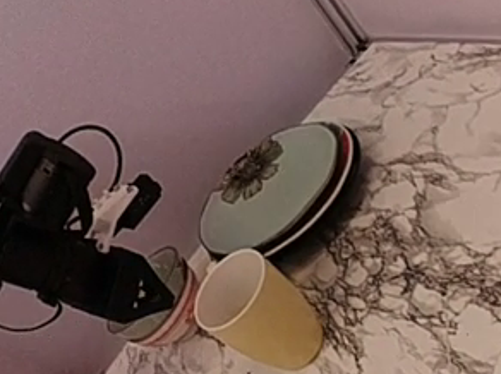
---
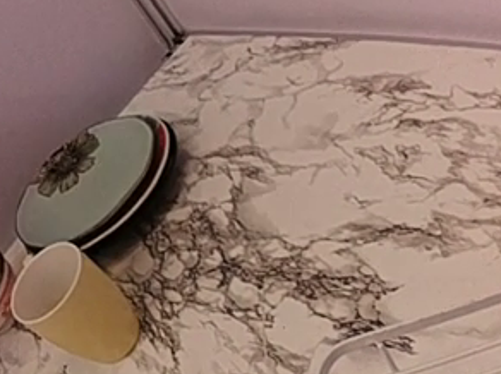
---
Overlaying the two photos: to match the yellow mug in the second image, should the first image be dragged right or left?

left

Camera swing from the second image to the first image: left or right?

left

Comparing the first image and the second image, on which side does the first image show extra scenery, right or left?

left

